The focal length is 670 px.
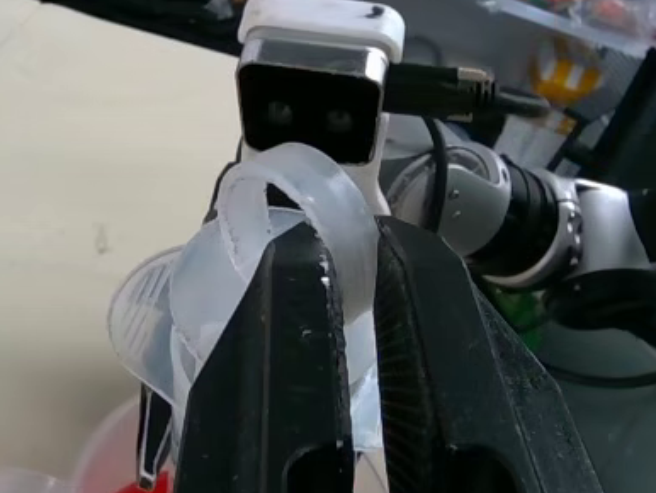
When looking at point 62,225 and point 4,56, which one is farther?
point 4,56

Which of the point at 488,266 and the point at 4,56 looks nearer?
the point at 488,266

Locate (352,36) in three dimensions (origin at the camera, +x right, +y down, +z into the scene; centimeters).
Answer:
(0.7, -5.6, 17.6)

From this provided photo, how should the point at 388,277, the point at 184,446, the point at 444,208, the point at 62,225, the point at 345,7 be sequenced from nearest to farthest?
the point at 184,446, the point at 388,277, the point at 345,7, the point at 444,208, the point at 62,225

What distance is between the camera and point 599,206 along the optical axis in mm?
350

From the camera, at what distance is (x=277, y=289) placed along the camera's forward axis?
76 mm

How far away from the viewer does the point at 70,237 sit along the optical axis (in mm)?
383

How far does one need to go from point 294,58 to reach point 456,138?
0.474 ft

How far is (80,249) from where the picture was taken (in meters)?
0.377

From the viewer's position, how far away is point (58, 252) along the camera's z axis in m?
0.369

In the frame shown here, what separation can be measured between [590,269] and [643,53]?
1.253m

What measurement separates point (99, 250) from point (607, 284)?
10.69 inches

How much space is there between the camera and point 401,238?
9.0 centimetres

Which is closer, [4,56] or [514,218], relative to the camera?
[514,218]

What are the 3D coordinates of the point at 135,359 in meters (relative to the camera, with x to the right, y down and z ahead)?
(-0.038, 0.022, 0.133)

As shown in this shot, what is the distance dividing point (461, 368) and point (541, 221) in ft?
0.921

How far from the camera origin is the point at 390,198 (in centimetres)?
30.3

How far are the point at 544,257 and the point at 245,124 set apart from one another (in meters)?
0.197

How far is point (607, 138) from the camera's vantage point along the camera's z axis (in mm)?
1123

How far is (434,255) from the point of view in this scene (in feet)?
0.277

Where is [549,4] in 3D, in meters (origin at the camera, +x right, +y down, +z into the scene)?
(0.467, -0.512, 1.406)

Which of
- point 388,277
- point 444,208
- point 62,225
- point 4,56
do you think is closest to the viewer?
point 388,277

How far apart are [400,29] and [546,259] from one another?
7.49 inches
